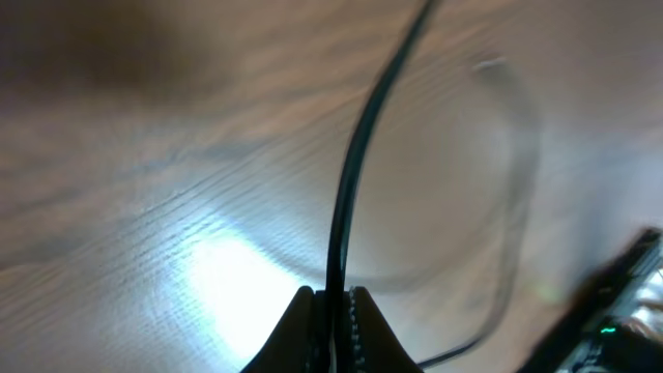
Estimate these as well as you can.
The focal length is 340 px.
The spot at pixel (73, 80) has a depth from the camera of 14.4 cm.
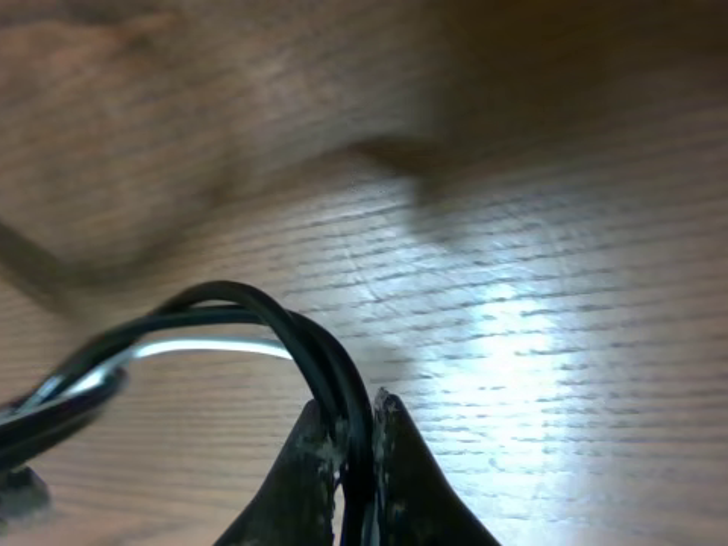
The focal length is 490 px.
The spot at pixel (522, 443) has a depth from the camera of 14.7 cm.
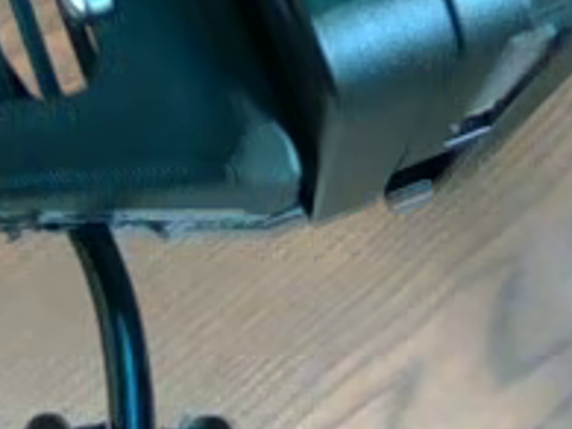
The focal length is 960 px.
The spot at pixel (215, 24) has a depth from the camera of 8.2 cm.
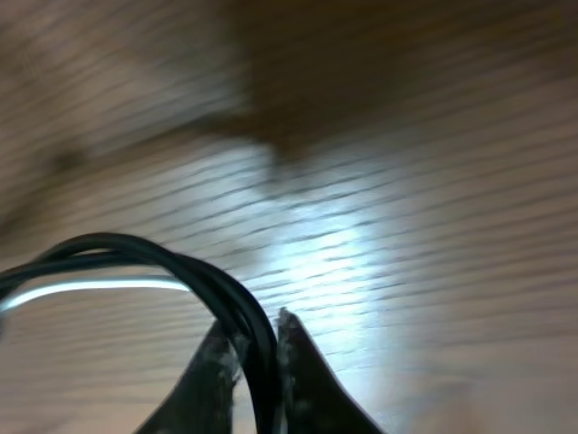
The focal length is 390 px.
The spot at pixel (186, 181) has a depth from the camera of 12.3 cm.
